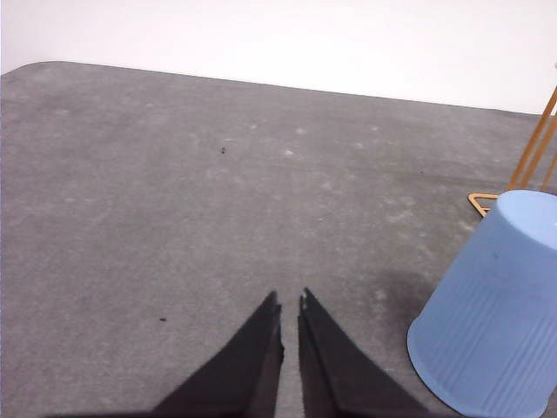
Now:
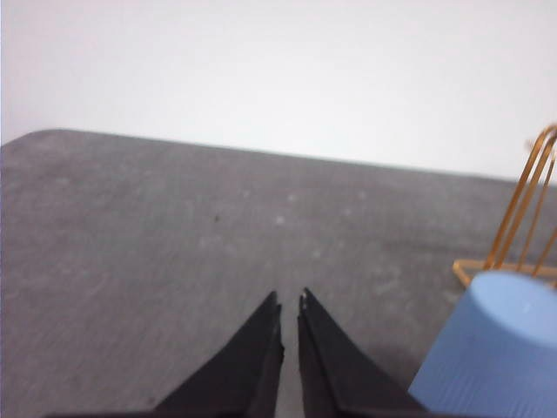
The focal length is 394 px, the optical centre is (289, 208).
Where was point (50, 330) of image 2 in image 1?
[56, 254]
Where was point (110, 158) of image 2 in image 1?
[110, 90]
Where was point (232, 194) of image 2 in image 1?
[239, 127]
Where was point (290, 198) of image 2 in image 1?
[299, 131]
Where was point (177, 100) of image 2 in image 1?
[177, 27]
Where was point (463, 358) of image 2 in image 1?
[485, 274]
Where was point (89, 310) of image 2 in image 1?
[95, 236]
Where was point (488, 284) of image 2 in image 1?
[516, 201]
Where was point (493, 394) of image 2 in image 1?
[516, 309]
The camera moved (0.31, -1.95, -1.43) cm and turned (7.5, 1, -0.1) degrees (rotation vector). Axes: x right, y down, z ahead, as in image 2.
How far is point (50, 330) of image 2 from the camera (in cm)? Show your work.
Same point in image 1: (56, 254)
Lens distortion: small
With the camera's turn undone = (56, 254) rotated by (-7.5, -1, 0.1) degrees = (41, 308)
Shift in y = 308 - 330 = -22 px
Pixels from centre = 308 - 208 = 100 px
Depth = (focal length * move down - pixels from centre * move ahead) / shift = (394 * (-1.95) - 100 * (-1.43)) / (-22) = (-768.3 - (-143)) / (-22) = -625.3 / (-22) = 28.4 cm
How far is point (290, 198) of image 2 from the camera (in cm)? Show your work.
Same point in image 1: (299, 131)
Lens distortion: small
With the camera's turn undone = (299, 131) rotated by (-7.5, -1, 0.1) degrees = (292, 184)
Shift in y = 184 - 198 = -14 px
Pixels from centre = 184 - 208 = -24 px
Depth = (focal length * move down - pixels from centre * move ahead) / shift = (394 * (-1.95) - (-24) * (-1.43)) / (-14) = (-768.3 - 34.32) / (-14) = -802.62 / (-14) = 57.3 cm
